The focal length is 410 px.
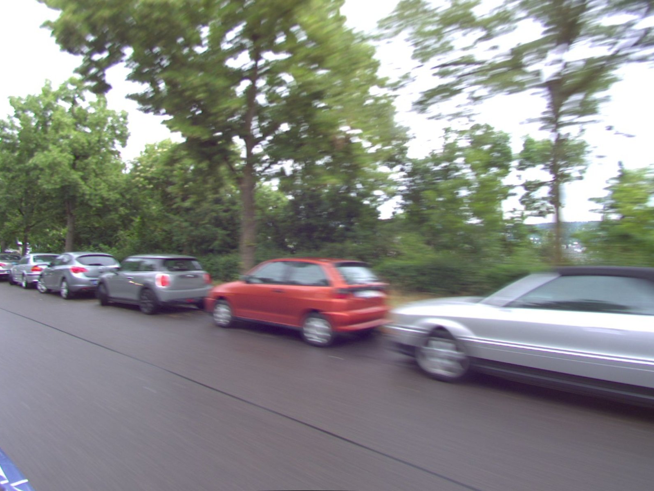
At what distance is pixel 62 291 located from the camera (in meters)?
12.6

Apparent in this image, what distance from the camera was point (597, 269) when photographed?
414 cm

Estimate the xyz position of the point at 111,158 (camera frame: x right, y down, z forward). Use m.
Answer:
(-12.14, -4.74, 22.48)

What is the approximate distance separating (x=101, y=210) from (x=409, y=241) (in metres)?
15.6

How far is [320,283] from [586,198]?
559 inches

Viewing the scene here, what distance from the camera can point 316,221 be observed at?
16059 millimetres

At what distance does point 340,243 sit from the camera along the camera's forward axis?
17304 millimetres

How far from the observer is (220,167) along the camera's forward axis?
41.9 feet

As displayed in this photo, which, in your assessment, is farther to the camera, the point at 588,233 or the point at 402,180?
the point at 588,233

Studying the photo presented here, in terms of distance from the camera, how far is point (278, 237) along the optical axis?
17.2 metres

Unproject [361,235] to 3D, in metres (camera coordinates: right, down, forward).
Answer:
(1.28, -0.38, 15.36)

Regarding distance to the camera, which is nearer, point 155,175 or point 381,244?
point 381,244

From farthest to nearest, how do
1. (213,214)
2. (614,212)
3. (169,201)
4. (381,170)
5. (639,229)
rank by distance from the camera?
(169,201) > (213,214) > (614,212) > (639,229) > (381,170)

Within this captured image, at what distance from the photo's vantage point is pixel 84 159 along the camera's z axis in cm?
2212

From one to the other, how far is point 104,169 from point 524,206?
2001cm

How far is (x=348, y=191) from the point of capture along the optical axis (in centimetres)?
1625

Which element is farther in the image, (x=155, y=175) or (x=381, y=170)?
(x=155, y=175)

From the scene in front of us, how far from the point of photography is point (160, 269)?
31.7 ft

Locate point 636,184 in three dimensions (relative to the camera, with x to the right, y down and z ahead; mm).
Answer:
(8259, -1591, 11268)

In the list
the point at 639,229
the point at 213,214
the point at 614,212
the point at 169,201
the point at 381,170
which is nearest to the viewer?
the point at 381,170

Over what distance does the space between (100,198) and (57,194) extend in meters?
1.86

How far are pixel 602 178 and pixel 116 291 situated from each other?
57.0 ft

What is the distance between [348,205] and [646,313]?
45.5ft
